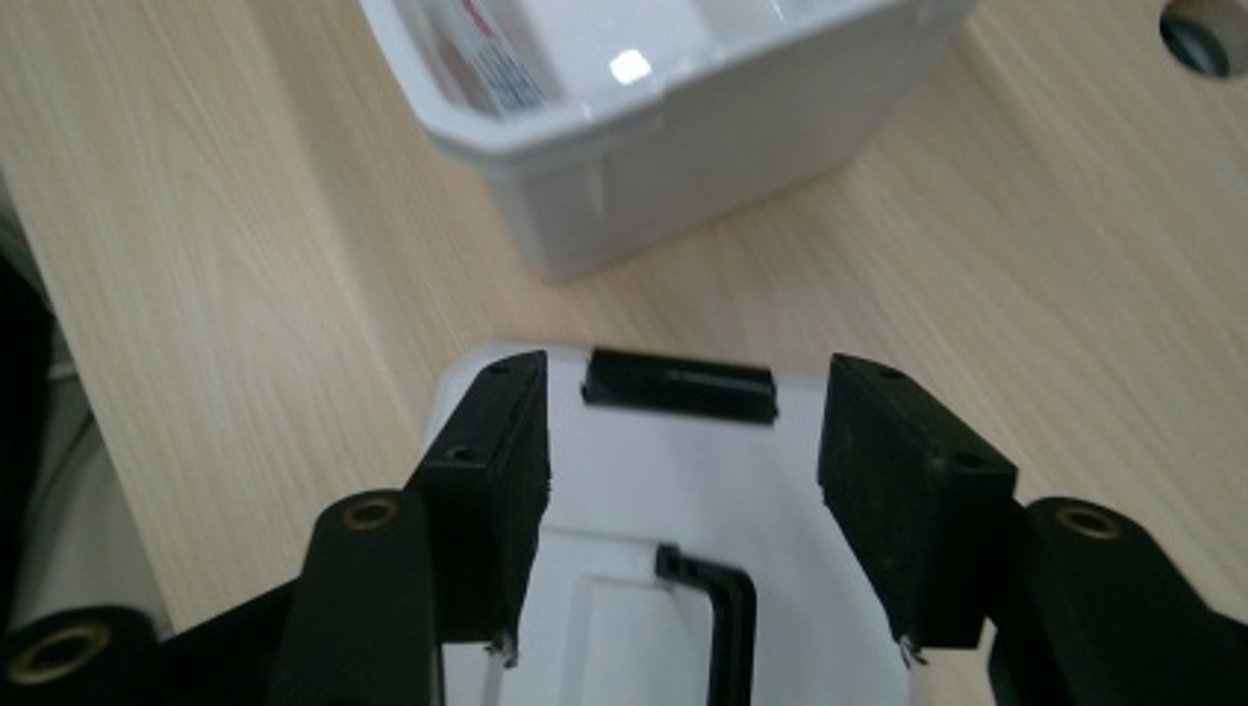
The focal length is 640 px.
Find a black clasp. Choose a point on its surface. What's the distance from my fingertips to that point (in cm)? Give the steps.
Where the fingertips would meet: pixel (673, 390), depth: about 11.2 cm
Black clasp: pixel (678, 386), depth: about 23.1 cm
Ahead = object depth - fingertip depth = 23.1 - 11.2 = 11.9 cm
Right of the fingertips: about 1.1 cm
Down from the fingertips: about 0.6 cm
Distance = sqrt(ahead^2 + right^2 + down^2) = sqrt(11.9^2 + 1.1^2 + 0.6^2) = 12.0 cm
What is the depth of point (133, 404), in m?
0.253
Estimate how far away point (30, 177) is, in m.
0.273
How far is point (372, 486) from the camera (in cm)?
24.9
